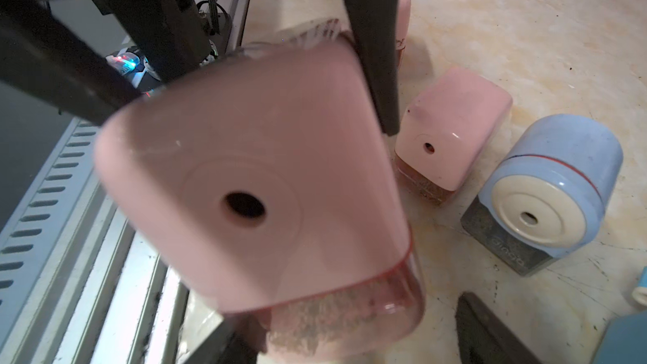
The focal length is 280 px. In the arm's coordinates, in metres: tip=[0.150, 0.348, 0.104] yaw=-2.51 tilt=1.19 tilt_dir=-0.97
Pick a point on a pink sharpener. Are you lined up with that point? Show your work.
Pink sharpener: pixel (453, 117)
Spot straight below the gripper: (345, 363)
Gap right in the picture ≈ 0.061 m
Gap up in the picture ≈ 0.114 m
Picture right, in the arm's axes = (cos(yaw), sin(yaw)) = (cos(-2.51), sin(-2.51)) = (-0.807, -0.590)
Picture up, in the arm's axes = (-sin(yaw), cos(yaw)) = (0.590, -0.807)
Move = gap right × picture right + gap up × picture up = 0.061 × (-0.807, -0.590) + 0.114 × (0.590, -0.807) = (0.018, -0.128) m
Target = tip + move = (0.150, 0.348) + (0.018, -0.128) = (0.168, 0.220) m
Distance to move = √(0.018² + (-0.128)²) = 0.129 m
Lined up (within 0.02 m)? 0.129 ≥ 0.02, so no
